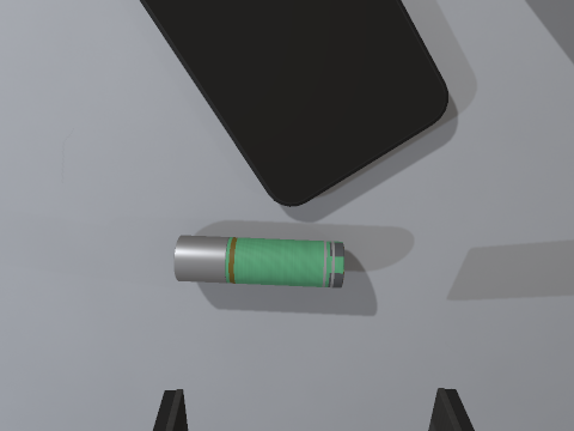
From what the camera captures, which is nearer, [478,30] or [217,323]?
[478,30]

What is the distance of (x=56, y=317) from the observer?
19.6 cm

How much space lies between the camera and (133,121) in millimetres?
173

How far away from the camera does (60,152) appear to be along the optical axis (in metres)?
0.177

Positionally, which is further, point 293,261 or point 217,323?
point 217,323

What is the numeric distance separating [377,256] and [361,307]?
0.024 m

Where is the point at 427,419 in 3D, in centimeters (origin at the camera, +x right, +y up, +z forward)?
(6.5, -9.4, 20.2)

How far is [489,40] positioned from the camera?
161 millimetres

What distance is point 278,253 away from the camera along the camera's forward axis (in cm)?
16.8

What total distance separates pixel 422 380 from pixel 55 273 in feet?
0.550

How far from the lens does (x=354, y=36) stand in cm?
15.4

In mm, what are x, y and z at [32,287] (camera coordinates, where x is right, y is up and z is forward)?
(-110, -32, 193)

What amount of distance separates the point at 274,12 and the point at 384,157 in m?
0.067

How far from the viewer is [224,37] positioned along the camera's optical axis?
15.6 cm

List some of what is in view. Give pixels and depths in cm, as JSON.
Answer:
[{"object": "battery", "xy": [260, 261], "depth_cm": 16.7}]

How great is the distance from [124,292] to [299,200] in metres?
0.087

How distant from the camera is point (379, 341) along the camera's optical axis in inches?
7.61
